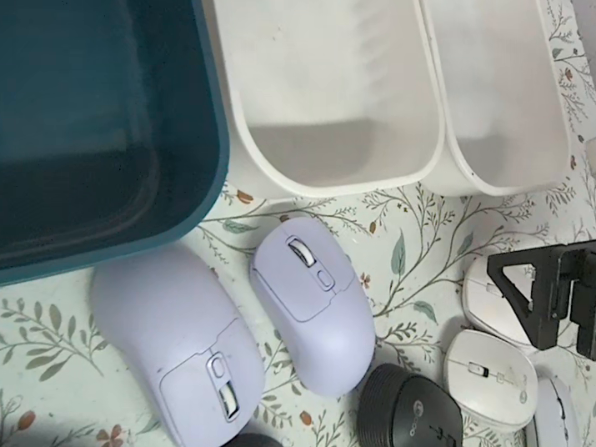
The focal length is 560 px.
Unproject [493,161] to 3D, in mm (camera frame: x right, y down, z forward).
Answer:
(178, -53, 483)

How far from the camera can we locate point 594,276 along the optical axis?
33.6 cm

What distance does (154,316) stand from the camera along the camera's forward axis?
0.987 ft

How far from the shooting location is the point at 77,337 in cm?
31.2

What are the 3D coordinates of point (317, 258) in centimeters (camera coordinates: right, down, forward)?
(1.4, 1.9, 35.8)

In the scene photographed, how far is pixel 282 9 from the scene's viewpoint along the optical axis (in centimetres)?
40.0

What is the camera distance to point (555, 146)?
0.48 m

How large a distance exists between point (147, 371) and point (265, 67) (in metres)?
0.19

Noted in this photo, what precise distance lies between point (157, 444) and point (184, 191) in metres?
0.12

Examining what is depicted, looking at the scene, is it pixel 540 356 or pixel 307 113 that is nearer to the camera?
pixel 307 113

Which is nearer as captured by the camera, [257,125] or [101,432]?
[101,432]

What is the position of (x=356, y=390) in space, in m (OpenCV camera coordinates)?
(0.042, 0.104, 0.390)

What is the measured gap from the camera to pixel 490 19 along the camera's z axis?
50.3 centimetres

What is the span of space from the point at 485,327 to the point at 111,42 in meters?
0.34

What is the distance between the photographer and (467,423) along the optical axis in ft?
1.43

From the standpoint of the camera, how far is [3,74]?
31.4 cm

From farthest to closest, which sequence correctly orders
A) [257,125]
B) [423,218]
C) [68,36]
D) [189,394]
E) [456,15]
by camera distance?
[456,15]
[423,218]
[257,125]
[68,36]
[189,394]

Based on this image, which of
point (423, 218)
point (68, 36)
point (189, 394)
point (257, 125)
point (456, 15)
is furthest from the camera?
point (456, 15)

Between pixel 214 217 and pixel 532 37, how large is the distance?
33.8cm

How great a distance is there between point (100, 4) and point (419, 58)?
204 mm

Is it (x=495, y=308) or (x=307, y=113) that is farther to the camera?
(x=495, y=308)

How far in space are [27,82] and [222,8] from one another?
0.12m

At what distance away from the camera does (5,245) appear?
11.96 inches
